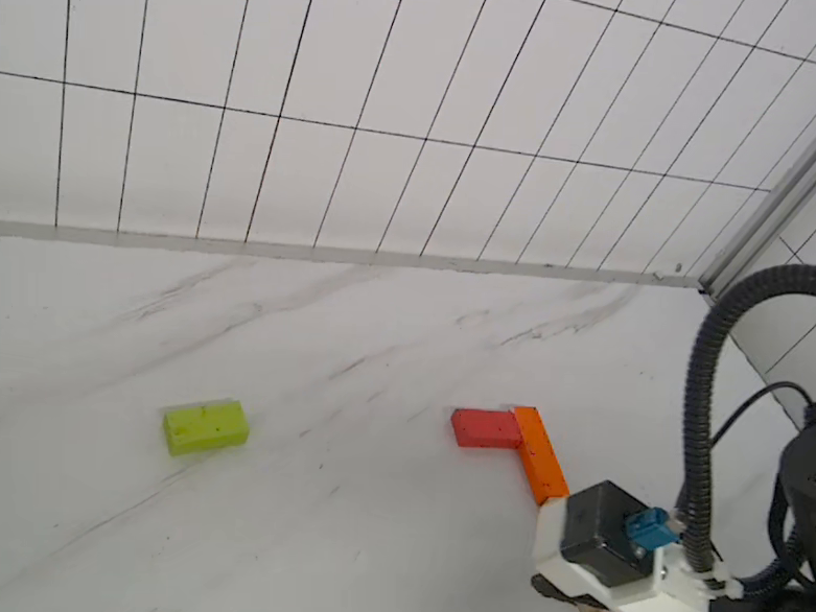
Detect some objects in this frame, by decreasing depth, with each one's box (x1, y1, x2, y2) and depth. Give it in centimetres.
- red block: [451, 409, 523, 449]; 62.3 cm
- green block: [164, 401, 250, 455]; 53.3 cm

